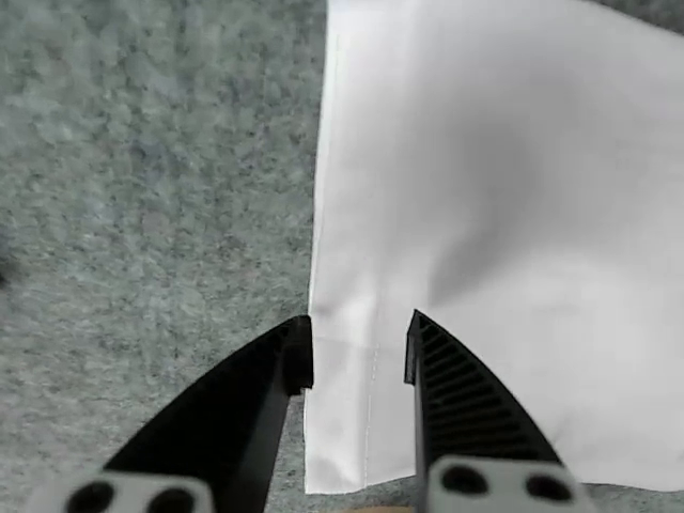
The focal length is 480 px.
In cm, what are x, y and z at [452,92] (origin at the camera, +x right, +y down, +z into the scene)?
(2.6, -3.5, 10.5)

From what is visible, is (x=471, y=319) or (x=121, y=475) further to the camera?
(x=471, y=319)

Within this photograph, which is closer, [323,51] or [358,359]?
[323,51]

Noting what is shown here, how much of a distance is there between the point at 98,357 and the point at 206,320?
4.0 cm

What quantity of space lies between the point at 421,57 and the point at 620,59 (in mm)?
42

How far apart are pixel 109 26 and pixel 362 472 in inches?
7.07

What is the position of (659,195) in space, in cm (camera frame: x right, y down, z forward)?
(8.3, -1.4, 12.3)

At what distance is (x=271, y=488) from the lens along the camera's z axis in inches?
8.19

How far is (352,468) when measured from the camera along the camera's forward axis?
0.197 meters

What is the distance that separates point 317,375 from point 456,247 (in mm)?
66

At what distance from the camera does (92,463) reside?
0.199 m

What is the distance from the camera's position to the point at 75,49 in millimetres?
98

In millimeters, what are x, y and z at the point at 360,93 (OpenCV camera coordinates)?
(7, -34, 105)

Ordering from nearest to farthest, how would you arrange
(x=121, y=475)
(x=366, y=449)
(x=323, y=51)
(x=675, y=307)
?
(x=121, y=475) < (x=323, y=51) < (x=675, y=307) < (x=366, y=449)

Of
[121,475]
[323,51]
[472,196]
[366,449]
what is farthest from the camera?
[366,449]

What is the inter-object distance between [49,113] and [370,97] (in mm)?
70

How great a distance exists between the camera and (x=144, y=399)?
17.1cm

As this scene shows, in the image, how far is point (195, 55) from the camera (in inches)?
3.91

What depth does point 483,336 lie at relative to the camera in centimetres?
15.3

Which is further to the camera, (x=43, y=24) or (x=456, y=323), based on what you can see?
(x=456, y=323)

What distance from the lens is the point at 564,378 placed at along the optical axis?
166 mm

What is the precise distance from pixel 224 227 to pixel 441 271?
0.198 feet

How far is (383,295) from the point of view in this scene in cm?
14.3
